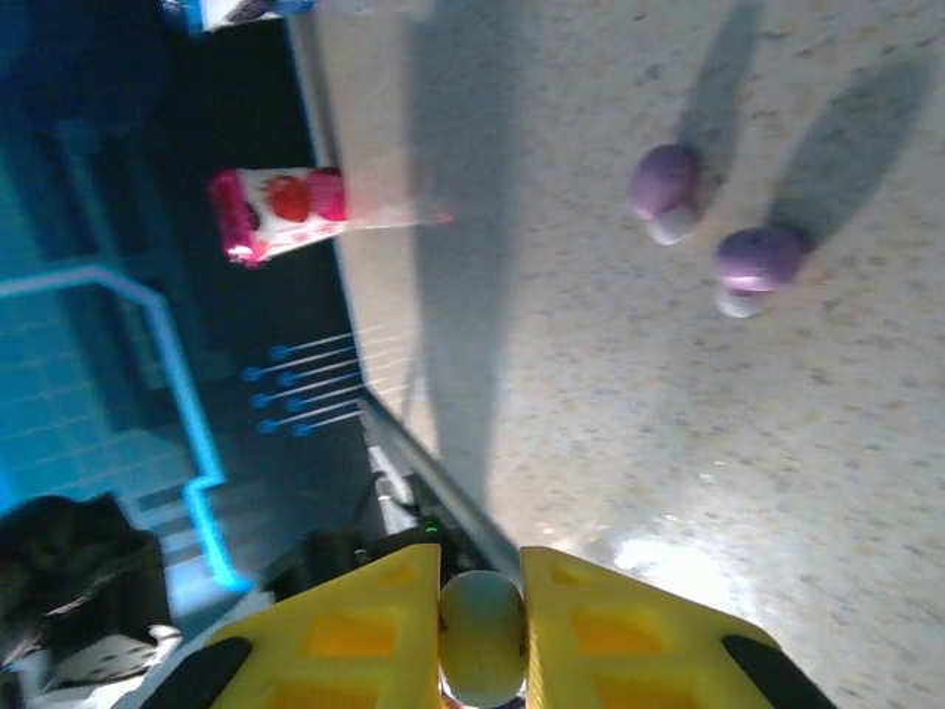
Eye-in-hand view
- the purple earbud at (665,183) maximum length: 3cm
